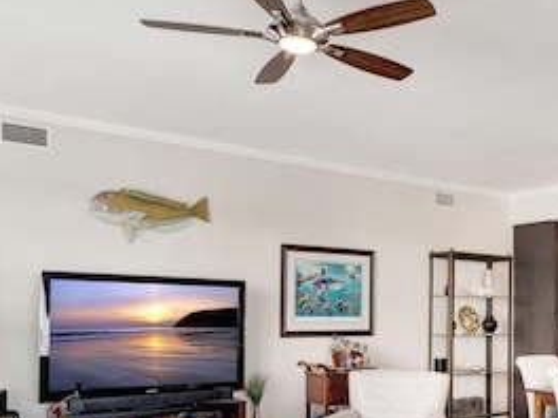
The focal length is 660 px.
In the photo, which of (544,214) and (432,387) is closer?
(432,387)

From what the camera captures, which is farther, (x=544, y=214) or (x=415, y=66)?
(x=544, y=214)

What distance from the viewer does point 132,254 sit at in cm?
533

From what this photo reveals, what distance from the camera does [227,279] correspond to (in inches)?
220

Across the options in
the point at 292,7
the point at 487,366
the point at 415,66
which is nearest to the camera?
the point at 292,7

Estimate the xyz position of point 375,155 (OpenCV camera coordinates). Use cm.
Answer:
(86, -46, 578)

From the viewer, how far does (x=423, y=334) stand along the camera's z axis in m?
6.50

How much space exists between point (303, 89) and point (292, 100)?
22cm

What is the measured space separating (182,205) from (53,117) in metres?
1.08

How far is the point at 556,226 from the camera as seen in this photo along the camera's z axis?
6704 mm

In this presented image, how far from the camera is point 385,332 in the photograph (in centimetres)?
631

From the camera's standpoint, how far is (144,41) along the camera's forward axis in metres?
3.68

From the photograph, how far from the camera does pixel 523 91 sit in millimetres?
3950

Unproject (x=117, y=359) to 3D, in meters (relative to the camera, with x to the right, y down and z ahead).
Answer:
(-1.15, 1.12, 5.01)

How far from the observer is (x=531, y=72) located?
364 cm

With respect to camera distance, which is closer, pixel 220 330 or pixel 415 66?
pixel 415 66

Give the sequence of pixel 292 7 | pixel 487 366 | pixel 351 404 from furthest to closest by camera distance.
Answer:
pixel 487 366 > pixel 351 404 > pixel 292 7

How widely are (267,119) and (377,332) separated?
2487 millimetres

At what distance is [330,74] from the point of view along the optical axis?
13.0 feet

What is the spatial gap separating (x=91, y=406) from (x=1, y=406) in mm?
610

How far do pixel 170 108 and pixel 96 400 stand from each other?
2079mm

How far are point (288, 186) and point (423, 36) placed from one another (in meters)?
2.83

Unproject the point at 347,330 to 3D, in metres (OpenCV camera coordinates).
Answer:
(0.66, 1.15, 6.09)
